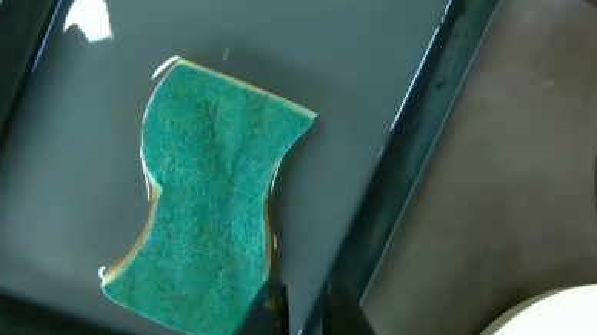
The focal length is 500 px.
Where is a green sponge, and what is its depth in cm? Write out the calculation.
Position in the image: (223, 128)
Endpoints: (167, 326), (239, 82)
Span in the image = √((239 − 167)² + (326 − 82)²) = 254 px
Real span ≈ 11.5 cm
Distance = focal length × real span / span in the image = 500 × 11.5 / 254 = 22.6 cm
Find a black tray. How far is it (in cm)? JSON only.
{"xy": [503, 240], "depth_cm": 27.2}
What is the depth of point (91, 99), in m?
0.236
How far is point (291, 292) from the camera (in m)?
0.257
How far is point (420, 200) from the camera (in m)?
0.263
